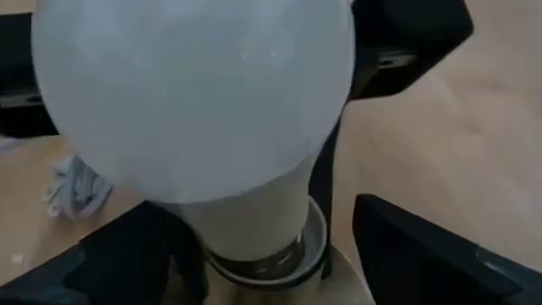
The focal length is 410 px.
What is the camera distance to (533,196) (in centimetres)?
23.7

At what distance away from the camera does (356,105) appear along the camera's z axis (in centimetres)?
28.7

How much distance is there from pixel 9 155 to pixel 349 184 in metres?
0.206

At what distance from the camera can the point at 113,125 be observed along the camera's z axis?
0.059 metres

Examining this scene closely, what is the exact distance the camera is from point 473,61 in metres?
0.331

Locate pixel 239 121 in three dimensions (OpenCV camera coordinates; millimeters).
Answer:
(-5, -4, 58)

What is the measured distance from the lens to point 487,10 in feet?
1.294

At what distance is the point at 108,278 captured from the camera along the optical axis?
6.3 centimetres

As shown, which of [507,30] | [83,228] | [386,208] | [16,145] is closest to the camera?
[386,208]

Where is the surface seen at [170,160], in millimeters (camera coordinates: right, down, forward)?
(-15, 1, 60)

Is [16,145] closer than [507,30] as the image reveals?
Yes

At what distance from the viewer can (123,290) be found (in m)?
0.069

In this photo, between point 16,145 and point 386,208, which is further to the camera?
point 16,145

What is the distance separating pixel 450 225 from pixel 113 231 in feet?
0.619

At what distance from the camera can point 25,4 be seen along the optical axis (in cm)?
36.8

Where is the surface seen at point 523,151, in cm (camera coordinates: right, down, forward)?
(15.1, -0.1, 26.2)

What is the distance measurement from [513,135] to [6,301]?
0.295m

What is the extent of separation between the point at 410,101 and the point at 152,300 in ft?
0.812

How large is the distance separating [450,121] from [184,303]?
20.6 centimetres

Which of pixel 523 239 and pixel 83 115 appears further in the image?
pixel 523 239

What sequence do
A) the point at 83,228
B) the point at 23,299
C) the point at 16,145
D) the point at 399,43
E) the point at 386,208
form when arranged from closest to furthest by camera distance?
the point at 23,299 → the point at 386,208 → the point at 399,43 → the point at 83,228 → the point at 16,145

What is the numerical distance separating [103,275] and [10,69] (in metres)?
0.089

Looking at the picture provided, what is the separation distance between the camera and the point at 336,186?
0.235m
